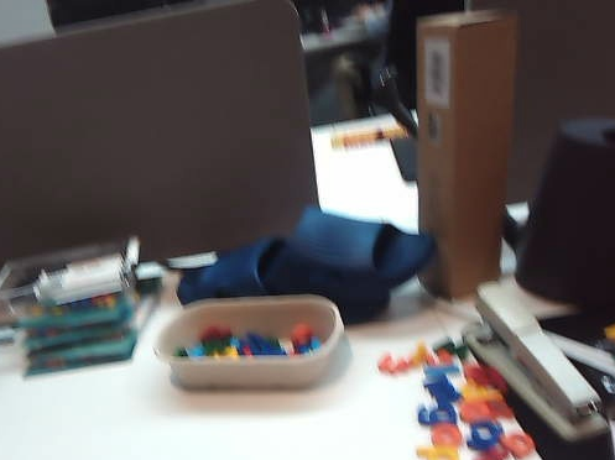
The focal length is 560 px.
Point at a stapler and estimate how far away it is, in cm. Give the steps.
Location: (510, 340)
Edge pixels: (476, 307), (598, 433)
Size in pixels = √((598 − 476)² + (433 − 307)²) = 175 px
True size ≈ 14.7 cm
Depth = focal length × true size / size in pixels = 560 × 14.7 / 175 = 47.0 cm
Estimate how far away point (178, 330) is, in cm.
61.6
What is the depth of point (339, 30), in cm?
391.1
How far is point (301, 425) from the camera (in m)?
0.504
